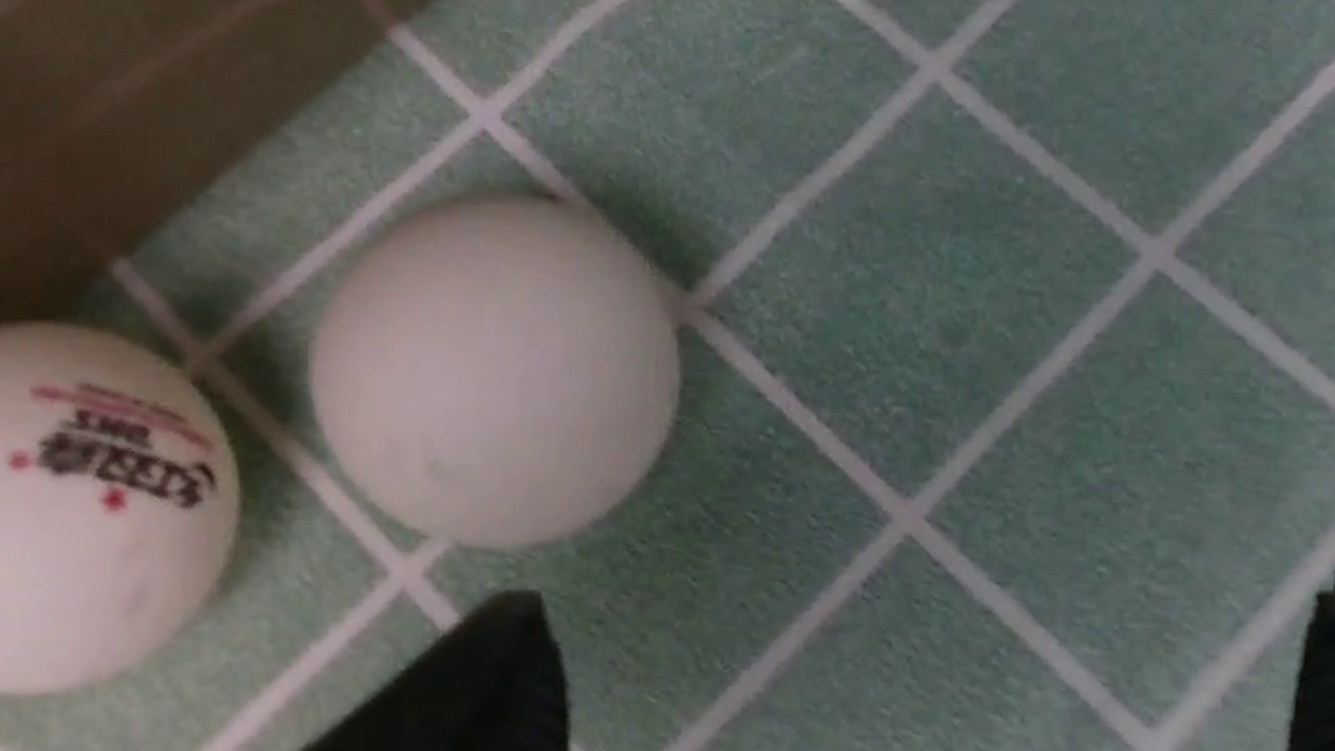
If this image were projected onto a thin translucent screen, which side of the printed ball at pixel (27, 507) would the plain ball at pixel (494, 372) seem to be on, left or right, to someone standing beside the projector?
right
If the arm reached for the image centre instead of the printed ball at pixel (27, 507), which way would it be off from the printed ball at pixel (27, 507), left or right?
right
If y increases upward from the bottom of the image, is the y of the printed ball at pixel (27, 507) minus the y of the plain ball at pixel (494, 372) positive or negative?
negative
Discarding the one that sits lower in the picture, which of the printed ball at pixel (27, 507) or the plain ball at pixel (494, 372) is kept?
the plain ball
